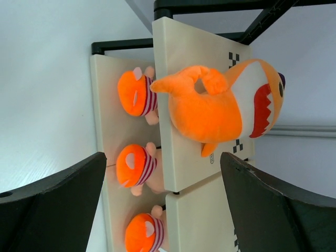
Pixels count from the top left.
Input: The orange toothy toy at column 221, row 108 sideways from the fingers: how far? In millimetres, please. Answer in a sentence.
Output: For the fingers to line up with the orange toothy toy at column 221, row 108, the hand should shift 68 millimeters to the right.
